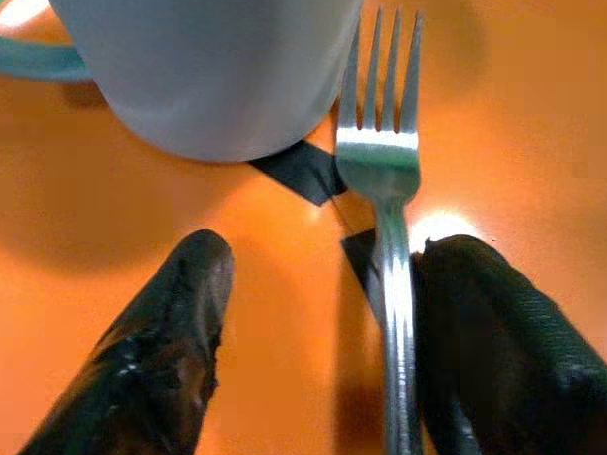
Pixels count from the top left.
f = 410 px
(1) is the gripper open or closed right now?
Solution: it's open, with a clear gap between the two fingers.
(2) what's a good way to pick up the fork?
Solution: grip it across the handle and lift it gently so the tines don't catch on the cup-like container beside them.
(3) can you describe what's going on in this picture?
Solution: two dark gripper fingers reach in from the bottom over a shiny orange surface, with a metal fork lying near the right finger. a pale cup-like container sits at the top left, and there are some black marks on the surface near it.
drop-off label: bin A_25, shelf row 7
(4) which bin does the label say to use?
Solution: the label says bin A_25.
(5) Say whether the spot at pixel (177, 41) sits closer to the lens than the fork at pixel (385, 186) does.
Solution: yes
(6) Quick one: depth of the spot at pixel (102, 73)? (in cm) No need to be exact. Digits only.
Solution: 9
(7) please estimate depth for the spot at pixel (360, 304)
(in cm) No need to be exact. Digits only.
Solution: 10
